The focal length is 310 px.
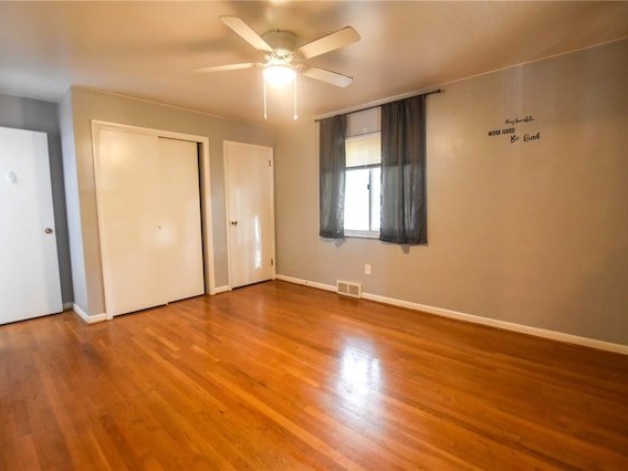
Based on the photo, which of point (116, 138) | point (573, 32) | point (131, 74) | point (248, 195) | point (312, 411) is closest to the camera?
point (312, 411)

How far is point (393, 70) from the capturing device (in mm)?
2828

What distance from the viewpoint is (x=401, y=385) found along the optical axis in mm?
2128

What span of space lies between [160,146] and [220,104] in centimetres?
89

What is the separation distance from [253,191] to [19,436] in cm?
357

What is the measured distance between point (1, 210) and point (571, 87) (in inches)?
214

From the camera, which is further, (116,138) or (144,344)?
(116,138)

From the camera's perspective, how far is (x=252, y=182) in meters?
4.65

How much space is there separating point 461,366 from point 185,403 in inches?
77.7

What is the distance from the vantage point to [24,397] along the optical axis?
6.47 feet

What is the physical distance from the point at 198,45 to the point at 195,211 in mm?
2217

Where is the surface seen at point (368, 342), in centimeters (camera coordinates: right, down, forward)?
(48, 96, 278)

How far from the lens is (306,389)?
2073mm

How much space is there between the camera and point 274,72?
230 cm

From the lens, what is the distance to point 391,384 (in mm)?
2142

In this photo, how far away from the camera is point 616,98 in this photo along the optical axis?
2436 millimetres

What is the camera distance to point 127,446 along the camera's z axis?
158 cm

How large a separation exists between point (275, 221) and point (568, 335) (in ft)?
12.4

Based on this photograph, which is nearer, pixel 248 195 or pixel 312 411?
pixel 312 411

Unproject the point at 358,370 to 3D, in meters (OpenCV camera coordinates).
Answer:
(0.33, 1.01, 2.31)

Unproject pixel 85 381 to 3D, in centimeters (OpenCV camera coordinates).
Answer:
(-162, 104, 214)

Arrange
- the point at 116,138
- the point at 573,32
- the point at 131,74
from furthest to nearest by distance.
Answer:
the point at 116,138, the point at 131,74, the point at 573,32

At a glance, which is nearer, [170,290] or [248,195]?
[170,290]
